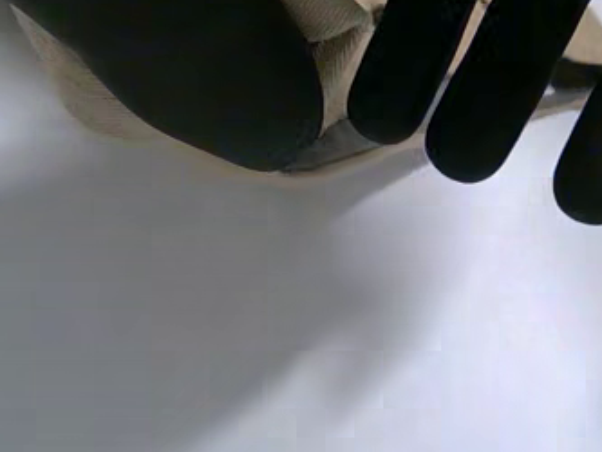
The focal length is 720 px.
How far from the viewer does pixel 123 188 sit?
18.1cm

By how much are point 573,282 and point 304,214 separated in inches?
5.22

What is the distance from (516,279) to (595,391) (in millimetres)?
50

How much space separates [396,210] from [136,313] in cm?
10.3

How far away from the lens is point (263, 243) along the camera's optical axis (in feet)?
0.65

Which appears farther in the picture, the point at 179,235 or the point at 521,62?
the point at 179,235

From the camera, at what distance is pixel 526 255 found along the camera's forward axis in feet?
0.89

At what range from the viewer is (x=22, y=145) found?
0.17 meters

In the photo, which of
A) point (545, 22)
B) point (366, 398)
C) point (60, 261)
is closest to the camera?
point (545, 22)

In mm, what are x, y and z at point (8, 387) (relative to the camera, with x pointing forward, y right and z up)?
(143, -55, -31)

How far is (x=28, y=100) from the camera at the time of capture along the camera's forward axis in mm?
178

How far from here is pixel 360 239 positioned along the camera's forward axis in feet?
0.73

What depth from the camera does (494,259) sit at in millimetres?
257

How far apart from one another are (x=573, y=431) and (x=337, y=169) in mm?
120

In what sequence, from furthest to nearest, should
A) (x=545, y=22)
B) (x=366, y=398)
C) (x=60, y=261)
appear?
(x=366, y=398), (x=60, y=261), (x=545, y=22)

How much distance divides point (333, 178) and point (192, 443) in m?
0.10

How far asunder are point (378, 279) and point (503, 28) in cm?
10.6

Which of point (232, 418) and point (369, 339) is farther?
point (369, 339)

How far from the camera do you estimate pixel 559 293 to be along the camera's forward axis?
27.2 centimetres

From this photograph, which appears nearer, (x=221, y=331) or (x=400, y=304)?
(x=221, y=331)

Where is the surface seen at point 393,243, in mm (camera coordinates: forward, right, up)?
(229, 30, -5)

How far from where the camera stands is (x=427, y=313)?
222 millimetres

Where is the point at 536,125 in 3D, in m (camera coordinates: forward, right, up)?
(0.334, 0.114, 0.049)
